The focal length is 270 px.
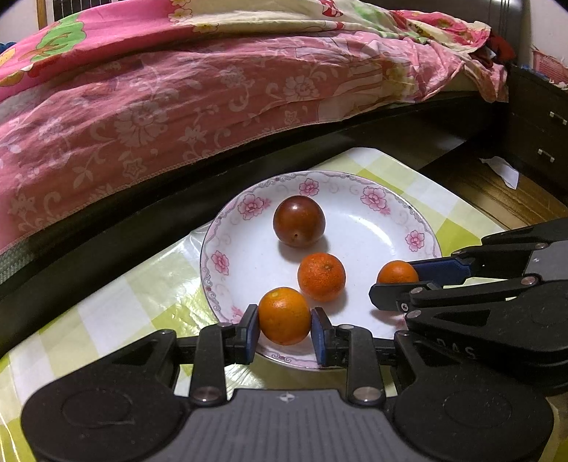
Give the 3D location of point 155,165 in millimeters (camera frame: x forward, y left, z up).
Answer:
(212, 110, 58)

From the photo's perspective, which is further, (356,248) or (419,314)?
(356,248)

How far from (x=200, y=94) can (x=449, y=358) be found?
0.808 ft

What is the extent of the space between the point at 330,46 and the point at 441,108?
349 mm

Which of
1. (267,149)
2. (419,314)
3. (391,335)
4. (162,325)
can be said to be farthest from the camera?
(267,149)

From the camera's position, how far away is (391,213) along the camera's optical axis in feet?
0.76

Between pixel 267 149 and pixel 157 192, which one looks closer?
pixel 157 192

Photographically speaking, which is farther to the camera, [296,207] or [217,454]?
[296,207]

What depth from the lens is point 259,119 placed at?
10.00 inches

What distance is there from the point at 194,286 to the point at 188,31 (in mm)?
234

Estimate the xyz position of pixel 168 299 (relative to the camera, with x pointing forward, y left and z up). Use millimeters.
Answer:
(202, 94, -55)

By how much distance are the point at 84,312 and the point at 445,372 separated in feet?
0.85

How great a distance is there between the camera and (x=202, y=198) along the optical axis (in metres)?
0.24

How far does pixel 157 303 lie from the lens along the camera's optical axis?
0.20 m

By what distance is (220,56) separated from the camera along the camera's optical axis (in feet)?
0.68

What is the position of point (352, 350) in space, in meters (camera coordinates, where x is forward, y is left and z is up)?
(0.087, -0.024, -0.042)

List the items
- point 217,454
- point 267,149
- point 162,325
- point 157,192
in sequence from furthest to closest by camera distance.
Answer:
point 267,149 > point 157,192 > point 162,325 > point 217,454

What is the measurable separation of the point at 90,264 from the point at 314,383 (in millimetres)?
209

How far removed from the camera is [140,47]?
17.8 centimetres

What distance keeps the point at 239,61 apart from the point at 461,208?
0.920 ft

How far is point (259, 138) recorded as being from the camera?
0.853ft

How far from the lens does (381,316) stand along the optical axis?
18.2 centimetres

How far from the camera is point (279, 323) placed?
0.459ft
